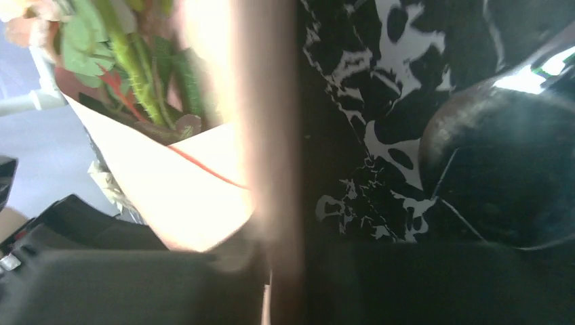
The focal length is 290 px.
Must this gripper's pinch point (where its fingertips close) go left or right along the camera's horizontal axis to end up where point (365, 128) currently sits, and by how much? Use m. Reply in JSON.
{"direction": "right", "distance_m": 0.030}

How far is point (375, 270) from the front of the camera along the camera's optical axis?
0.032 m

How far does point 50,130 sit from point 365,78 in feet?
2.293

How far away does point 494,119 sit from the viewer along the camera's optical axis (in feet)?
0.250

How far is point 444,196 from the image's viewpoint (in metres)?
0.095

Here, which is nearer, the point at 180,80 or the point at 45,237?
the point at 180,80

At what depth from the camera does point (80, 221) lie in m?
0.244

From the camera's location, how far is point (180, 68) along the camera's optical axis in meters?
0.148

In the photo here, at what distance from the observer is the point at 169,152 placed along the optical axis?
6.09 inches

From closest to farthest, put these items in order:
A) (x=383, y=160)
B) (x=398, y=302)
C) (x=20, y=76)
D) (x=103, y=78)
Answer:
(x=398, y=302) < (x=383, y=160) < (x=103, y=78) < (x=20, y=76)

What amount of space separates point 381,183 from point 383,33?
53 mm

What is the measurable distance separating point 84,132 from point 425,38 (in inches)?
28.38

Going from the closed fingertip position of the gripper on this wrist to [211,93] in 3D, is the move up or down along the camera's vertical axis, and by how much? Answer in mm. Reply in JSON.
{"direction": "up", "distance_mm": 54}

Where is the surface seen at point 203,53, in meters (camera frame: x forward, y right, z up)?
(0.135, -0.039, 0.052)

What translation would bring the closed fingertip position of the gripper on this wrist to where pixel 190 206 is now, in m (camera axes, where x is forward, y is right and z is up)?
(0.017, -0.053, -0.004)

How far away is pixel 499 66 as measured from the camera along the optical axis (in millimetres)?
72

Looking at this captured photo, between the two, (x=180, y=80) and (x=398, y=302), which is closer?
(x=398, y=302)

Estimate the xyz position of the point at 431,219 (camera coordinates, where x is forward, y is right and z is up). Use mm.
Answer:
(102, 50, -19)

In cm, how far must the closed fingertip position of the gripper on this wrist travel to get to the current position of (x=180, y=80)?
8.2

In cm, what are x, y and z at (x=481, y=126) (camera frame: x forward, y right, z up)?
(8.0, 5.3, 1.1)

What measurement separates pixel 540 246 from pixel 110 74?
205 mm

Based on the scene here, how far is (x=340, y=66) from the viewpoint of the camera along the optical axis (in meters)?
0.105

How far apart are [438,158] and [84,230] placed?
27.3 centimetres

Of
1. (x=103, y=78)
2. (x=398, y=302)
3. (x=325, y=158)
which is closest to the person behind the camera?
(x=398, y=302)

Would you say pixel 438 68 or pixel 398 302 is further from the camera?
pixel 438 68

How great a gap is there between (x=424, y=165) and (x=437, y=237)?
1.24 inches

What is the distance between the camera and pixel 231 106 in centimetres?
13.5
